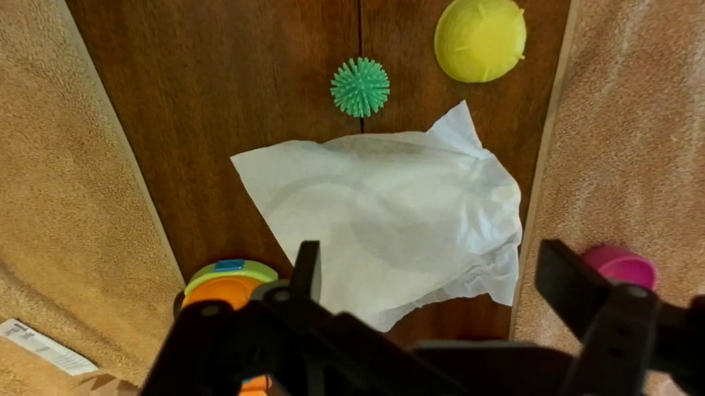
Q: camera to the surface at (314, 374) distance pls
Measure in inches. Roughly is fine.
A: Somewhere near 4 in.
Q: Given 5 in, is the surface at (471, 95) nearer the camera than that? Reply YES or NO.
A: NO
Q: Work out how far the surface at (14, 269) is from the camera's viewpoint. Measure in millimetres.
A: 344 mm from the camera.
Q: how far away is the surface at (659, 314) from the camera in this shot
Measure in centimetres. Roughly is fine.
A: The depth is 11 cm.
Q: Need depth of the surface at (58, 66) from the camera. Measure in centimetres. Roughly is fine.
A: It's 27 cm away.
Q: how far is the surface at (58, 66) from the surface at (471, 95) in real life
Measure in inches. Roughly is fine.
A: Straight line: 11 in.
